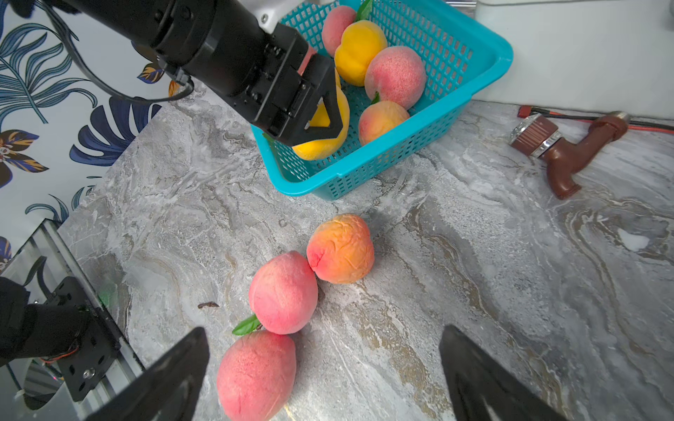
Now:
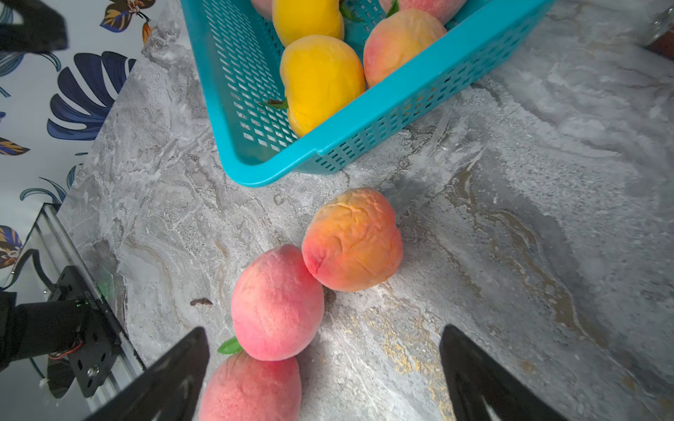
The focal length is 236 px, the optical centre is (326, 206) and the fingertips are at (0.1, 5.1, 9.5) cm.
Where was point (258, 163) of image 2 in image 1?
[295, 181]
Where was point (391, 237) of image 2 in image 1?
[367, 244]
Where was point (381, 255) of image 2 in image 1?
[360, 255]
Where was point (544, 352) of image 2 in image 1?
[463, 326]
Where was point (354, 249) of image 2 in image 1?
[343, 249]
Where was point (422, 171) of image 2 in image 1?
[388, 207]
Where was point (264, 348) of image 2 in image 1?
[277, 318]
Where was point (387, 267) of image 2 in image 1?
[364, 265]
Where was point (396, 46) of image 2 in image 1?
[379, 121]
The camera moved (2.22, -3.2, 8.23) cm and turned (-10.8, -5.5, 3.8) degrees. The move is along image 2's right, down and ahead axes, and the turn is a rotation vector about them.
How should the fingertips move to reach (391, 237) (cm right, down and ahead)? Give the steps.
Same point in image 1: (367, 244)
Lens distortion: small
Without the rotation = (367, 244) rotated by (10.8, 5.5, -3.8) degrees = (391, 196)
Shift in y = 196 - 237 = -41 px
Pixels from centre = 196 - 206 = -10 px
Depth = (focal length * move down - pixels from centre * move ahead) / shift = (236 * (-3.2) - (-10) * 8.23) / (-41) = (-755.2 - (-82.3)) / (-41) = -672.9 / (-41) = 16.4 cm
Right of the camera ≈ 4.5 cm
Down from the camera ≈ 2.0 cm
Offset = (right, down, depth) - fingertips = (4.5, 2.0, 16.4) - (0.1, 5.1, 9.5) = (4.4, -3.1, 6.9) cm
Between the fingers? no
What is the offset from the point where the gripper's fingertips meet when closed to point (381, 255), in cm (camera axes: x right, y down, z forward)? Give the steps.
Same point in image 1: (360, 255)
Lens distortion: small
Without the rotation = (360, 255) rotated by (10.8, 5.5, -3.8) degrees = (384, 207)
Shift in y = 207 - 255 = -48 px
Pixels from centre = 207 - 206 = 1 px
Depth = (focal length * move down - pixels from centre * move ahead) / shift = (236 * (-3.2) - 1 * 8.23) / (-48) = (-755.2 - 8.23) / (-48) = -763.43 / (-48) = 15.9 cm
Right of the camera ≈ 3.7 cm
Down from the camera ≈ 3.1 cm
Offset = (right, down, depth) - fingertips = (3.7, 3.1, 15.9) - (0.1, 5.1, 9.5) = (3.6, -2.0, 6.4) cm
Between the fingers? no
